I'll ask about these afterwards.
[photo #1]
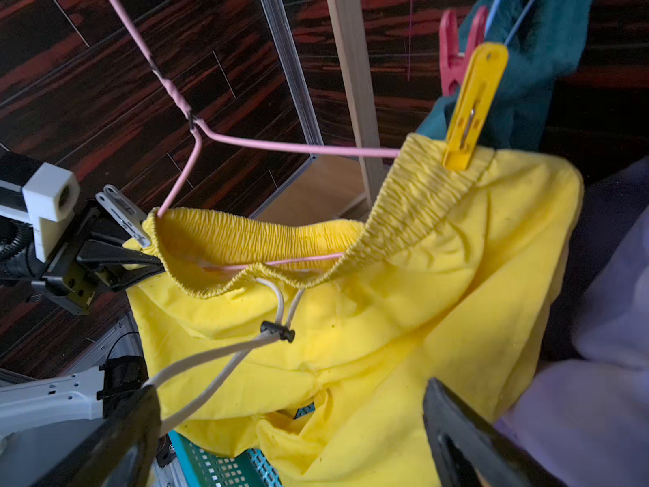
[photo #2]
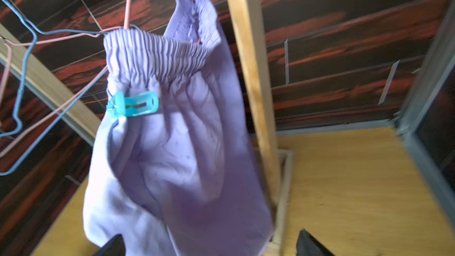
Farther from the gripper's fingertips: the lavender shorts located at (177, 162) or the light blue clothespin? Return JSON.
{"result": "light blue clothespin"}
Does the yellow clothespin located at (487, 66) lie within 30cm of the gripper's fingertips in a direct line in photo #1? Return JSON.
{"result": true}
